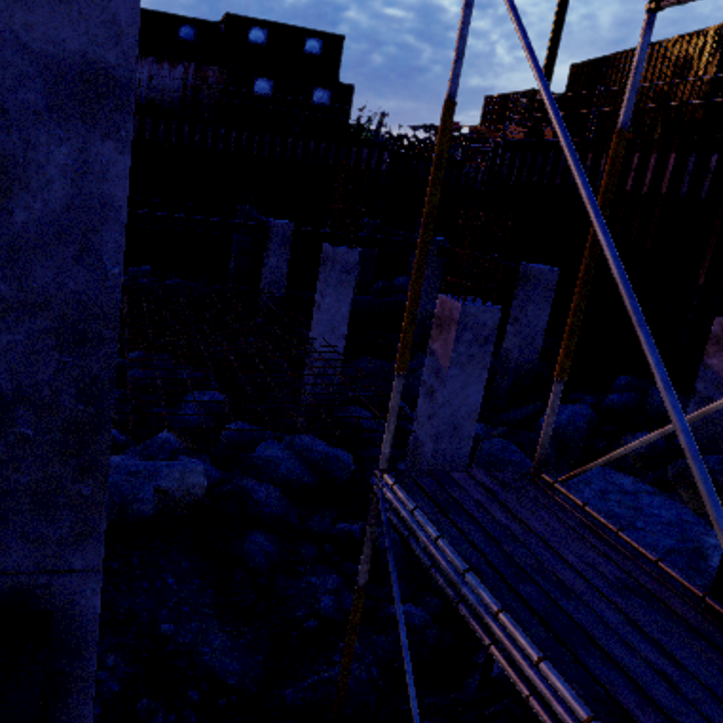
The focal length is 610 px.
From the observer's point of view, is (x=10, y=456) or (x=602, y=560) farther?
(x=602, y=560)

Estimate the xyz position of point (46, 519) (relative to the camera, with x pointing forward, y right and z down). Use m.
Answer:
(1.86, -1.01, 0.50)

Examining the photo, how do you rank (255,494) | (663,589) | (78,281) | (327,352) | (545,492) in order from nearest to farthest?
(78,281) < (663,589) < (545,492) < (255,494) < (327,352)

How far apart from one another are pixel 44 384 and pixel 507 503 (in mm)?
4126

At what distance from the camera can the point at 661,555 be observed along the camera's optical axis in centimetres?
783

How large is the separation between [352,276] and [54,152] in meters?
11.4

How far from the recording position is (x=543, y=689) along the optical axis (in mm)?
3361

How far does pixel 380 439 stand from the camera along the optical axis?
46.1ft

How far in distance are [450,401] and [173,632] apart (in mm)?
4499

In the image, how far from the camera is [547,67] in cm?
1914

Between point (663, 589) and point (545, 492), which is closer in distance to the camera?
point (663, 589)

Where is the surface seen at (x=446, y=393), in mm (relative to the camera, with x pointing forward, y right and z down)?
(8494, 1099, 408)

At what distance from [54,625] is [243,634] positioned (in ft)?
19.2

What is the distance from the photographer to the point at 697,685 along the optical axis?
3565mm

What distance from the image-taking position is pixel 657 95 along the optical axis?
16221mm

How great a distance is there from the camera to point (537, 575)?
13.9 feet

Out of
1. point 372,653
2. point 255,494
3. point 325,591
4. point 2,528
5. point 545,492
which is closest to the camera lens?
point 2,528

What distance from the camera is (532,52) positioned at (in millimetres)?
3458

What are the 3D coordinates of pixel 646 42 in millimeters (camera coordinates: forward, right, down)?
(4734, 2089, -2391)

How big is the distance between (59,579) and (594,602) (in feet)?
10.8

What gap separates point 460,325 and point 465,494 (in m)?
3.47

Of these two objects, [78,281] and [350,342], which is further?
[350,342]

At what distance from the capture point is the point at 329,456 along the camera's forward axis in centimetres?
1148
